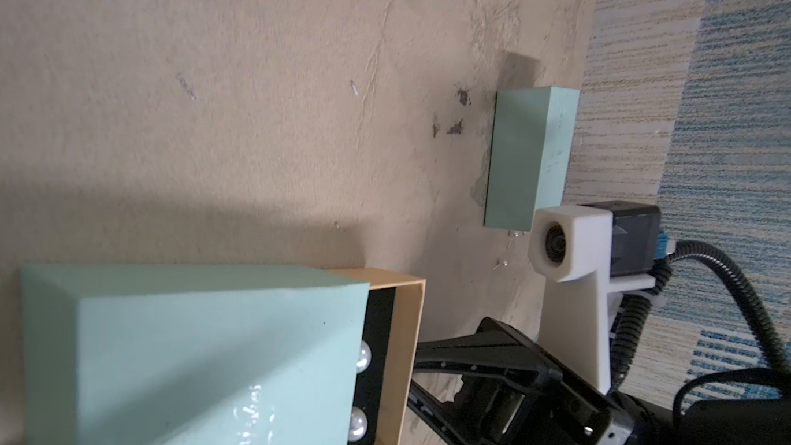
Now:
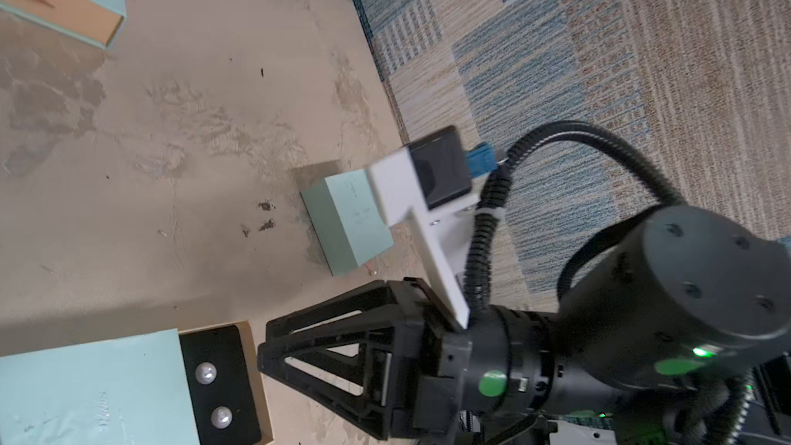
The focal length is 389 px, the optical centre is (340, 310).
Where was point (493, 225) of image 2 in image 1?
moved
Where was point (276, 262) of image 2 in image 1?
[447, 187]
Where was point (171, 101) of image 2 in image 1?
out of view
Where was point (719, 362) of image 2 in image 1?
moved
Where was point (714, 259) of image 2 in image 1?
moved
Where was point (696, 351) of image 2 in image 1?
moved
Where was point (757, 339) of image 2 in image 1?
moved
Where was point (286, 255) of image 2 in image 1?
[458, 182]
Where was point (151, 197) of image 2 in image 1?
[357, 14]
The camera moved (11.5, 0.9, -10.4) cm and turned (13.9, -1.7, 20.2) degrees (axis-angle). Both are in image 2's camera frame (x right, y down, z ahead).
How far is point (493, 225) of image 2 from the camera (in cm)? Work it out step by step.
Same point in image 1: it moved, so can't triangulate
Estimated depth ≈ 18.5 cm
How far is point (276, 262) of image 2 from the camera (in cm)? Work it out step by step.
Same point in image 1: (447, 187)
Lens distortion: small
With the camera's turn undone = (447, 187) rotated by (-13.9, 1.7, -20.2) degrees = (422, 253)
Parallax in x = 422 - 276 = 146 px
Pixels from centre = 422 - 340 = 82 px
Depth = (focal length · move right - pixels from centre · move ahead) / parallax = (389 · 11.5 - 82 · (-10.4)) / 146 = (4473.5 - (-852.8)) / 146 = 5326.3 / 146 = 36.5 cm
